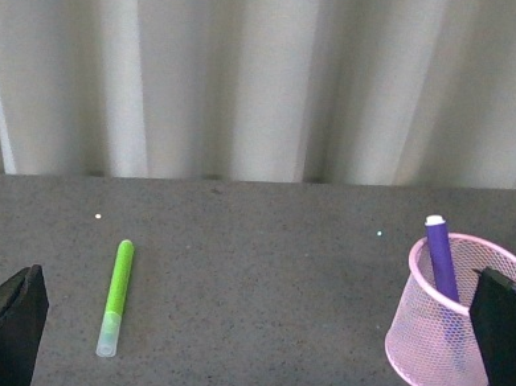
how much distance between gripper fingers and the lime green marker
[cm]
37.9
